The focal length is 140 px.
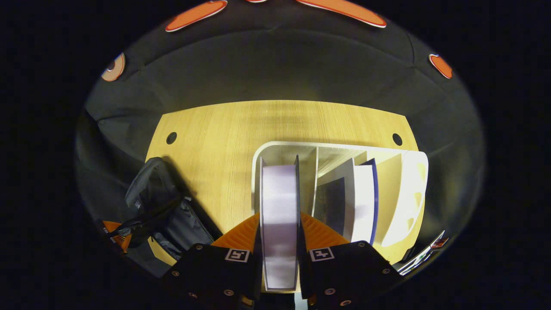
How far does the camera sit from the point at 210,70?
0.803 ft

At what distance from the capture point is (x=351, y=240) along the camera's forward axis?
9.5 centimetres

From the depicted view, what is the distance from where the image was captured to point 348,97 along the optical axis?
1.117 feet

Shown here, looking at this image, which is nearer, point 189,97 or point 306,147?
point 306,147

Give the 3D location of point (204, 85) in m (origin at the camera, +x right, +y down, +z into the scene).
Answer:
(-0.207, -0.239, 0.305)

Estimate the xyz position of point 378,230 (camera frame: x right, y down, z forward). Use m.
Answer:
(0.202, 0.162, 0.180)

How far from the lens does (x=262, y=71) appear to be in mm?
266

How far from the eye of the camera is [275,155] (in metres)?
0.205

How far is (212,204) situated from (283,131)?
301 millimetres

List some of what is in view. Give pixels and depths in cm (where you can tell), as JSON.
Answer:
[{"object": "bookshelf", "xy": [275, 148], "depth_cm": 18.4}, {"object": "wooden table", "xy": [241, 129], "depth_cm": 39.2}, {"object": "schoolbag", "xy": [159, 206]}, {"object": "thick book", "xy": [280, 189], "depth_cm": 13.3}]

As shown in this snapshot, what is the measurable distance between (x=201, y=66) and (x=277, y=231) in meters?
0.391

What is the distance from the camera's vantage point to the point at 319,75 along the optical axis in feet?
0.867

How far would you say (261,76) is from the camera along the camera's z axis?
0.285 metres

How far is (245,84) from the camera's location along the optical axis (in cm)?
32.0

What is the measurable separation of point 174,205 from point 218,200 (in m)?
0.136

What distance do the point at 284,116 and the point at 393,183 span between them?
344mm

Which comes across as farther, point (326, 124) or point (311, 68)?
point (326, 124)

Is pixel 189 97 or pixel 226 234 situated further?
pixel 189 97
